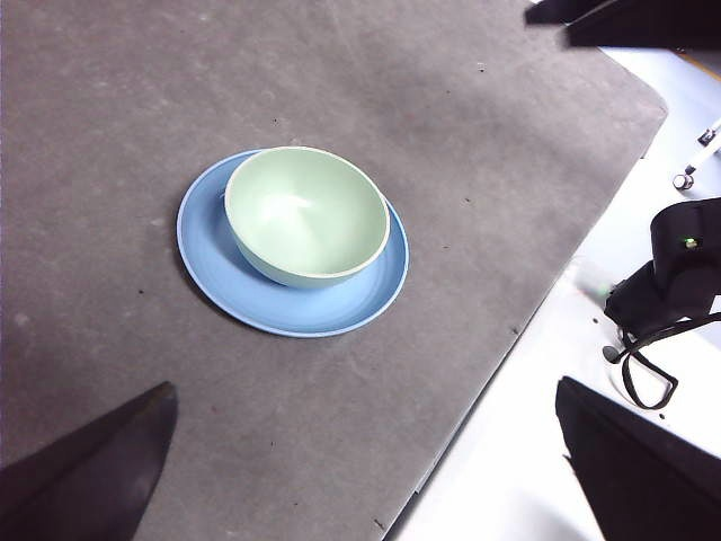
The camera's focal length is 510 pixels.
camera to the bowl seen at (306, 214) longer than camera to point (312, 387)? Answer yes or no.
Yes
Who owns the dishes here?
The photo doesn't show who they belong to, so I can't tell.
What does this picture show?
A pale green bowl sits on a blue plate on a grey-brown surface, with dark gripper parts at the edges and some black equipment with a cable off to the right.
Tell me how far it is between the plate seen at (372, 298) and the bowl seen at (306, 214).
About 10.1 centimeters
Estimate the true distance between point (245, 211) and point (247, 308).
About 8.6 centimeters
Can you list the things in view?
Bowl, plate, grey-brown surface, gripper parts, black equipment, cable
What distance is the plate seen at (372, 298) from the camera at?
About 44.9 centimeters
